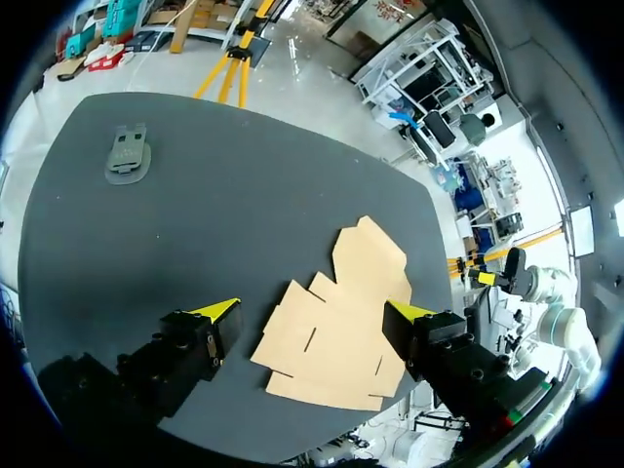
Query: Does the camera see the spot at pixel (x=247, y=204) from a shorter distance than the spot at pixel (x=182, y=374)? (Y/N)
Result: N
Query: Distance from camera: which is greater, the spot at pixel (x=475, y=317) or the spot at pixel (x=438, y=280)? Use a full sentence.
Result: Between the spot at pixel (x=475, y=317) and the spot at pixel (x=438, y=280), the greater distance from the camera belongs to the spot at pixel (x=475, y=317).
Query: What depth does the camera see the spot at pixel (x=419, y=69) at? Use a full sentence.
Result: From the lens, the spot at pixel (x=419, y=69) is about 1864 mm away.
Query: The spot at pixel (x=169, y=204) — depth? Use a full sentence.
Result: From the lens, the spot at pixel (x=169, y=204) is about 237 mm away.
